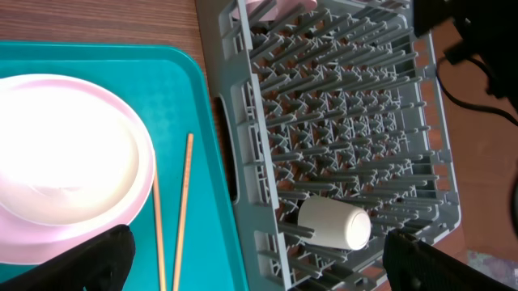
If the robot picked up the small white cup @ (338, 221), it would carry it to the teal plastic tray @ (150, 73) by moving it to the left in the frame.
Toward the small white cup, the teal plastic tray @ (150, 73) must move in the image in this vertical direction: down.
